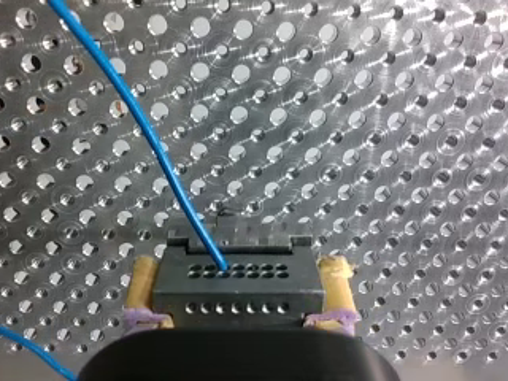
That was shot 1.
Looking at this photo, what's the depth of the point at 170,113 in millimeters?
Around 238mm

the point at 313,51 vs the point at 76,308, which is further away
The point at 76,308

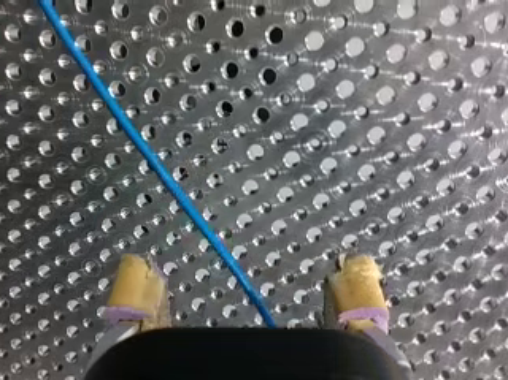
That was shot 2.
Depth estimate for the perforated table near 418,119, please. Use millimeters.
Around 242mm

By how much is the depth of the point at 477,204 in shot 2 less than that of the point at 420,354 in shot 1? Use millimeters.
60mm

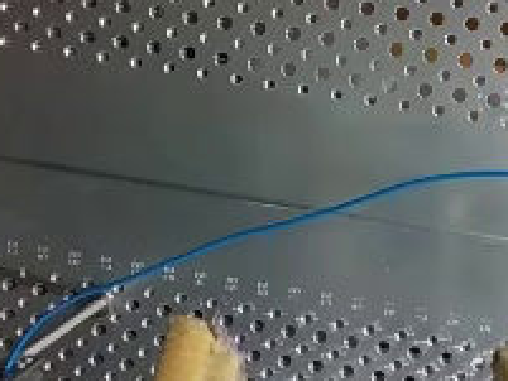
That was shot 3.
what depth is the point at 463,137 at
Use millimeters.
Around 432mm

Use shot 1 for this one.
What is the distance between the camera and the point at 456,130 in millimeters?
Around 252mm

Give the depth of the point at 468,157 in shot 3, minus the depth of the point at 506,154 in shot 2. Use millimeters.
192mm

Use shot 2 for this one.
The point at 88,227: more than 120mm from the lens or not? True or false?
True

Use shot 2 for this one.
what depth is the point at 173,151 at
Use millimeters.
Around 264mm

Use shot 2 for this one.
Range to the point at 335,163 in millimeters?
Around 254mm

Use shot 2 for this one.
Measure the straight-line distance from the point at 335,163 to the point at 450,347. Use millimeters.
Around 126mm

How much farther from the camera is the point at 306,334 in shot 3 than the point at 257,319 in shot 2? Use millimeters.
183mm

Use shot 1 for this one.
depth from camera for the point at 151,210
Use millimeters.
Around 257mm

